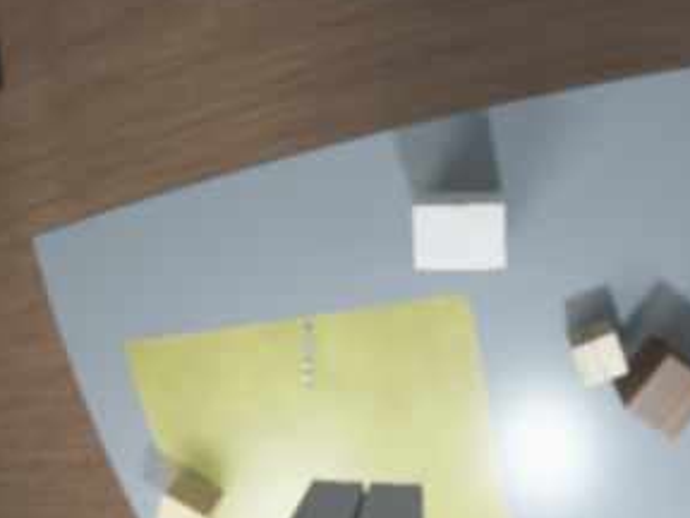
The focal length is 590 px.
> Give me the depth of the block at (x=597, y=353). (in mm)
419 mm
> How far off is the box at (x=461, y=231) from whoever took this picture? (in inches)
15.0 in
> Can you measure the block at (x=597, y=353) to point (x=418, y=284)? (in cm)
15.5 cm
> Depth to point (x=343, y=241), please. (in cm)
48.7 cm
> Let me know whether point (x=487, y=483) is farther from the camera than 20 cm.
Yes
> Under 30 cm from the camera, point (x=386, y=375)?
No
